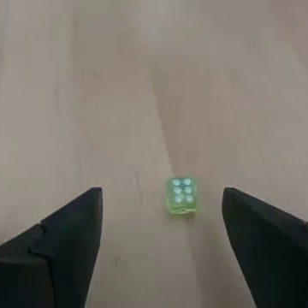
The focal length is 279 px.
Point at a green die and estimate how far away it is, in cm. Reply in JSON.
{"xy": [181, 196], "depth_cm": 12.7}
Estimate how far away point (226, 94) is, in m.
0.158
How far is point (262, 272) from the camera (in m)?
0.079
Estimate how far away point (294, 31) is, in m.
0.179
